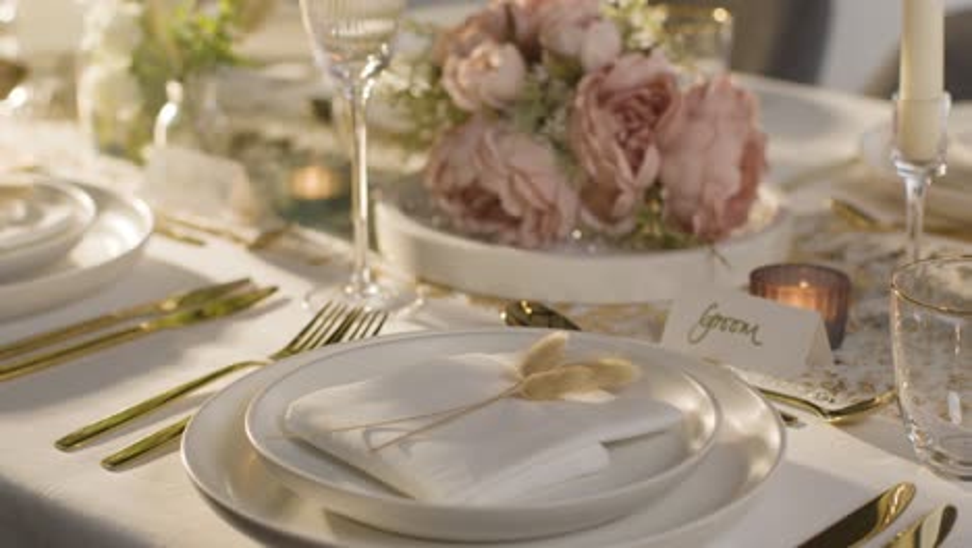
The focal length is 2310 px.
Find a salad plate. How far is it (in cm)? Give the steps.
Position in the image: (503, 517)
Opposite edges: (250, 439), (711, 447)
Span in the image = sqrt((711 - 250)^2 + (447 - 439)^2) = 461 px
Real span: about 19.3 cm
Depth = focal length * real span / span in the image = 2310 * 19.3 / 461 = 96.7 cm
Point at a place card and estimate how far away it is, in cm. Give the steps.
Position in the image: (746, 333)
Opposite edges: (669, 316), (829, 349)
Span in the image = sqrt((829 - 669)^2 + (349 - 316)^2) = 163 px
Real span: about 8.3 cm
Depth = focal length * real span / span in the image = 2310 * 8.3 / 163 = 117.6 cm
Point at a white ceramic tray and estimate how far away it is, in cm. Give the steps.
Position in the image: (572, 264)
Opposite edges: (381, 248), (779, 260)
Span in the image = sqrt((779 - 381)^2 + (260 - 248)^2) = 398 px
Real span: about 22.2 cm
Depth = focal length * real span / span in the image = 2310 * 22.2 / 398 = 128.8 cm
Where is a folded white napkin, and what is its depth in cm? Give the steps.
Position in the image: (472, 439)
Opposite edges: (285, 426), (680, 422)
Span in the image = sqrt((680 - 285)^2 + (426 - 422)^2) = 395 px
Real span: about 16.5 cm
Depth = focal length * real span / span in the image = 2310 * 16.5 / 395 = 96.5 cm
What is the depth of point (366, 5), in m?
1.22
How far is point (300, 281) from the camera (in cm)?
131.3
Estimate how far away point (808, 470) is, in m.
1.05
